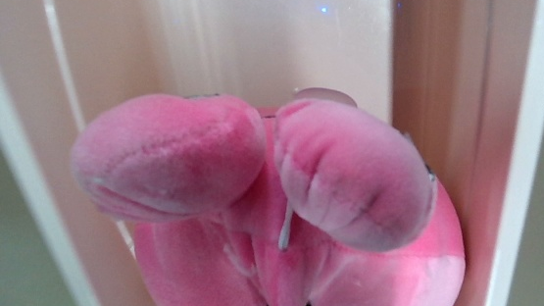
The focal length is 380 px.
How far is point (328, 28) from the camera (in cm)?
26.8
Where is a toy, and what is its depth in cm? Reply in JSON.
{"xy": [284, 278], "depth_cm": 13.0}
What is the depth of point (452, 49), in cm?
26.2
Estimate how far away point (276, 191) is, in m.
0.131
